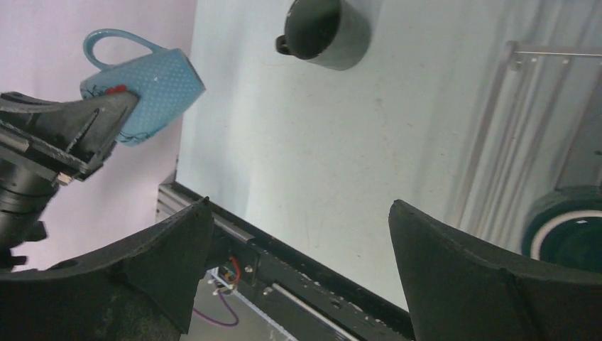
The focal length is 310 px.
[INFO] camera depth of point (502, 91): 333 mm.
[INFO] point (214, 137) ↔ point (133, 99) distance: 371 mm.
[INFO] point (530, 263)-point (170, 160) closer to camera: Point (530, 263).
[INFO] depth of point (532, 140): 319 mm.
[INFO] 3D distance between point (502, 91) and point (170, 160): 771 mm.
